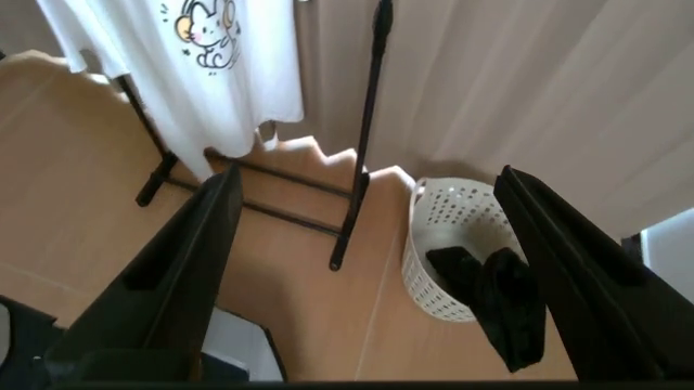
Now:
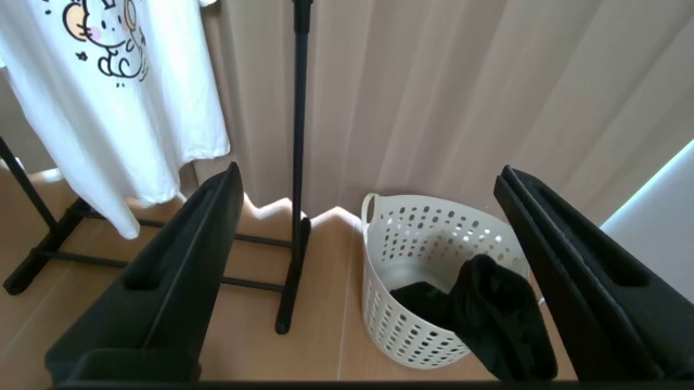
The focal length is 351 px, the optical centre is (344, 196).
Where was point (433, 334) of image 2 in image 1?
[452, 303]
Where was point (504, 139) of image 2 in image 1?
[568, 135]
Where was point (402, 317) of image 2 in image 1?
[430, 285]
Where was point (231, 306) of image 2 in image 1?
[296, 241]
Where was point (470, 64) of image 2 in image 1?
[544, 67]
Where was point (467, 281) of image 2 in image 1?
[489, 273]
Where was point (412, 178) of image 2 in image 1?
[469, 154]
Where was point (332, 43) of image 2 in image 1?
[408, 34]
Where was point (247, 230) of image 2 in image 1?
[314, 175]
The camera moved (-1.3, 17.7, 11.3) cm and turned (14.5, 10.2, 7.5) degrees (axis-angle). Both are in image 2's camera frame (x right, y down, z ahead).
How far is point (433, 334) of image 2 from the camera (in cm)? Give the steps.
Match in image 1: (452, 303)
Lens distortion: small
With the camera's turn undone = (452, 303) rotated by (-14.5, -10.2, -7.5) degrees = (414, 390)
Disparity in y = 390 - 334 = 56 px
Pixels from centre = 390 - 196 = 194 px
Depth = (focal length × move down - pixels from centre × move ahead) / disparity = (351 × 17.7 - 194 × 11.3) / 56 = (6212.7 - 2192.2) / 56 = 4020.5 / 56 = 71.8 cm
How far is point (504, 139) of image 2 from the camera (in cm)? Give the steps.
Match in image 1: (568, 135)
Lens distortion: small
With the camera's turn undone = (568, 135) rotated by (-14.5, -10.2, -7.5) degrees = (482, 204)
Disparity in y = 204 - 139 = 65 px
Pixels from centre = 204 - 196 = 8 px
Depth = (focal length × move down - pixels from centre × move ahead) / disparity = (351 × 17.7 - 8 × 11.3) / 65 = (6212.7 - 90.4) / 65 = 6122.3 / 65 = 94.2 cm
